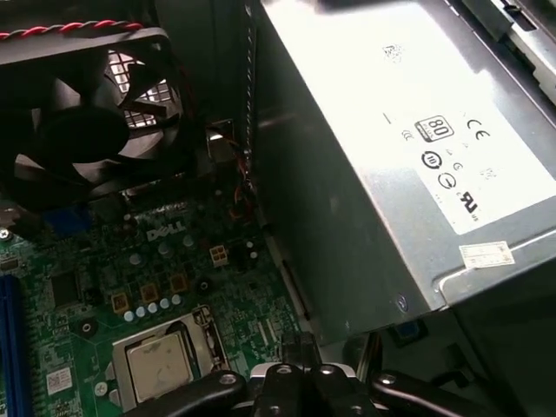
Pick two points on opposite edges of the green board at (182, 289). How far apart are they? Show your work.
Real size ≈ 15.7 cm
Edge pixels: (28, 337), (273, 262)
Size in pixels = √((273 − 28)² + (337 − 262)²) = 256 px
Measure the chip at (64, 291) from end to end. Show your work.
Real size ≈ 2.1 cm
Edge pixels: (61, 274), (68, 305)
Size in pixels = √((68 − 61)² + (305 − 274)²) = 32 px
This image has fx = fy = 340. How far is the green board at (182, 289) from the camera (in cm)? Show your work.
Depth = focal length × real size ÷ size in pixels = 340 × 15.7 ÷ 256 = 20.9 cm
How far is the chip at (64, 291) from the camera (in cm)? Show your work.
Depth = focal length × real size ÷ size in pixels = 340 × 2.1 ÷ 32 = 22.3 cm
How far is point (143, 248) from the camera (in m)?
0.23
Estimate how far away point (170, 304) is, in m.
0.22
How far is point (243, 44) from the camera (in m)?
0.17
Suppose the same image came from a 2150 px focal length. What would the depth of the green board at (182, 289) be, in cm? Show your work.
Depth = focal length × real size ÷ size in pixels = 2150 × 15.7 ÷ 256 = 131.9 cm
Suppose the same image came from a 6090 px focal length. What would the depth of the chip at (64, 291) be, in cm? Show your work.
Depth = focal length × real size ÷ size in pixels = 6090 × 2.1 ÷ 32 = 399.7 cm
